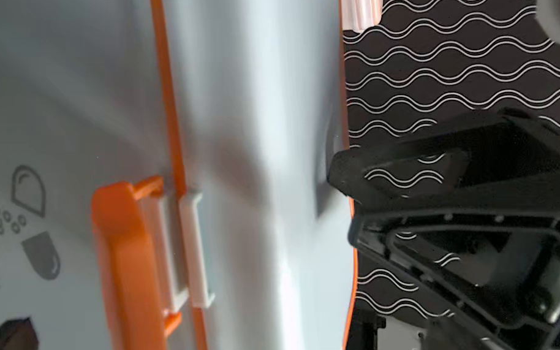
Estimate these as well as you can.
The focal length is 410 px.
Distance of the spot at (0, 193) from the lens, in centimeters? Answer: Approximately 14.3 centimeters.
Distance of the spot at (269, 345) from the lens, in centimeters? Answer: Approximately 13.7 centimeters.
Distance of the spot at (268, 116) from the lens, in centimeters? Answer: Approximately 11.5 centimeters.
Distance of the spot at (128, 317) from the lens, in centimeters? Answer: Approximately 9.7 centimeters.
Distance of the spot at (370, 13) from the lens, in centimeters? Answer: Approximately 55.0 centimeters.
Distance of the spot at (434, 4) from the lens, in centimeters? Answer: Approximately 72.0 centimeters.
